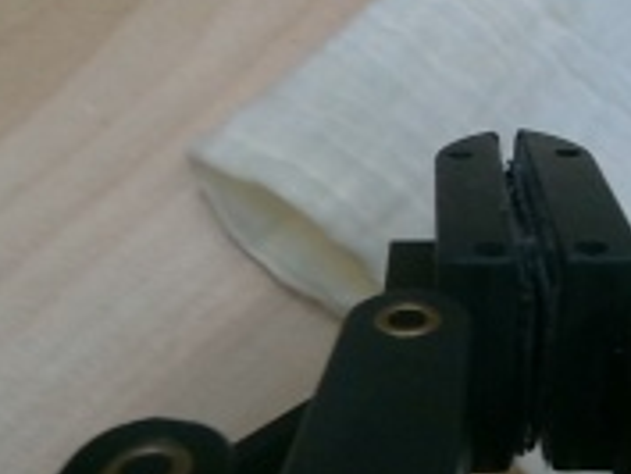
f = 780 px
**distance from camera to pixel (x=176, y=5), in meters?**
0.18 m

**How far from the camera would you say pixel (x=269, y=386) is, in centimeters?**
14 cm

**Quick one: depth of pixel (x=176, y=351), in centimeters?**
15 cm

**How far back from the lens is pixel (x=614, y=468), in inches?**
3 in

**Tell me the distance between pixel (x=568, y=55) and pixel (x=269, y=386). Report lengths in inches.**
4 in

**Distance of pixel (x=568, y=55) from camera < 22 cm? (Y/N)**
Y

